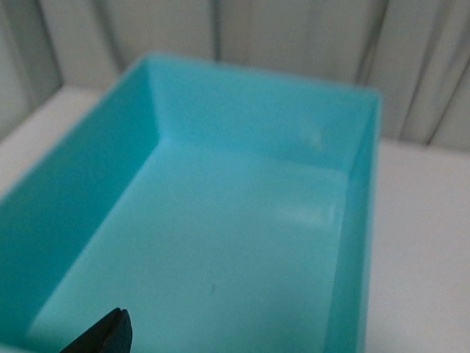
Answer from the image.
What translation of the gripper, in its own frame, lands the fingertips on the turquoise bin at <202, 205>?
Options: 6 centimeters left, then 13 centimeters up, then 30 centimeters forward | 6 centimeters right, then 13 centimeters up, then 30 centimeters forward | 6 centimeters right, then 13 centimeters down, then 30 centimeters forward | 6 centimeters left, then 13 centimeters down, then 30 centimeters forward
6 centimeters left, then 13 centimeters down, then 30 centimeters forward
